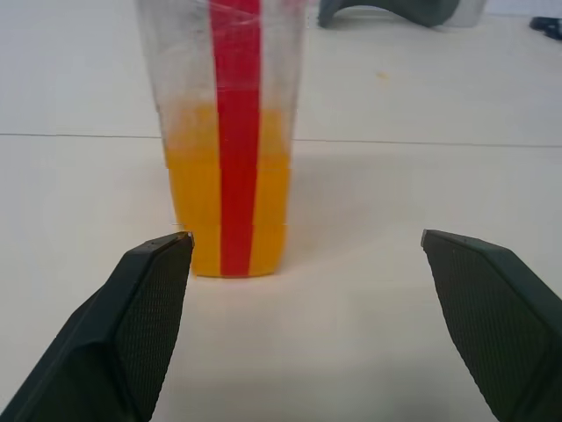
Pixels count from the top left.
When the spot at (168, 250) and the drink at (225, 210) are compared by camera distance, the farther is the drink at (225, 210).
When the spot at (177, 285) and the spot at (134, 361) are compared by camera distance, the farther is the spot at (177, 285).
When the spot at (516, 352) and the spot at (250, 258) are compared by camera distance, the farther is the spot at (250, 258).
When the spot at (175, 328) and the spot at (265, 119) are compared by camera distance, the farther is the spot at (265, 119).
